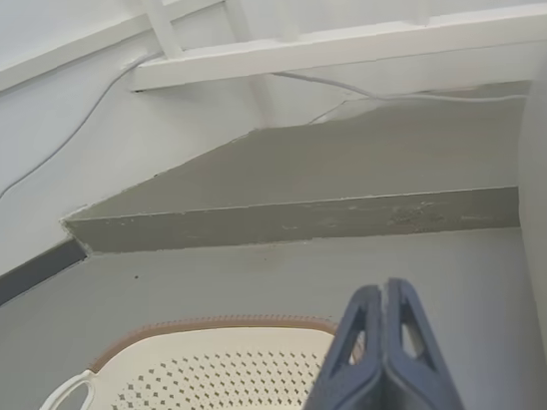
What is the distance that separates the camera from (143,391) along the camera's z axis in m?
0.581

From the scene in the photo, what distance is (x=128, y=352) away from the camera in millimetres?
560

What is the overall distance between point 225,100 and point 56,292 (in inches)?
18.65

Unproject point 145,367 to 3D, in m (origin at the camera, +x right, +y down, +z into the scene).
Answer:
(-0.144, 0.185, 0.576)

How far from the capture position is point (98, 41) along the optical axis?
33.98 inches

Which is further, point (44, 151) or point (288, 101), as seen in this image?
point (288, 101)

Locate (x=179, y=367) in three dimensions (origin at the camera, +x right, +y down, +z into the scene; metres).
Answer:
(-0.110, 0.190, 0.586)

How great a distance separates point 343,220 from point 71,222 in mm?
497

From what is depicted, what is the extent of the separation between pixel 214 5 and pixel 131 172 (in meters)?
0.339

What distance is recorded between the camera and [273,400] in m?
0.588

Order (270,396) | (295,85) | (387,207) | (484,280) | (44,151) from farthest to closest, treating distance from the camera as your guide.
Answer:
(295,85) > (44,151) > (387,207) > (484,280) > (270,396)

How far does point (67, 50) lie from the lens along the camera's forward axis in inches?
33.36

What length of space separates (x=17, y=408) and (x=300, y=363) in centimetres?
46.2

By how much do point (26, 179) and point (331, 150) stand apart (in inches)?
20.27

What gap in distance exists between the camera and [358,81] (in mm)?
1038

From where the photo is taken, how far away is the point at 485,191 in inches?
27.89

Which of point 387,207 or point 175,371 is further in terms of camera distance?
point 387,207

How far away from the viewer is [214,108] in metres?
1.023

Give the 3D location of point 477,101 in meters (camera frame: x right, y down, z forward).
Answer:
(0.375, -0.197, 0.872)

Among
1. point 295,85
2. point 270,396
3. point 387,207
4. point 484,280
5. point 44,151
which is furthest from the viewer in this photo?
point 295,85

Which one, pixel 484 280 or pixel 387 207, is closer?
pixel 484 280

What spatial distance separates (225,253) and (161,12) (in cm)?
40.5

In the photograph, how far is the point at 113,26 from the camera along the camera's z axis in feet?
2.853
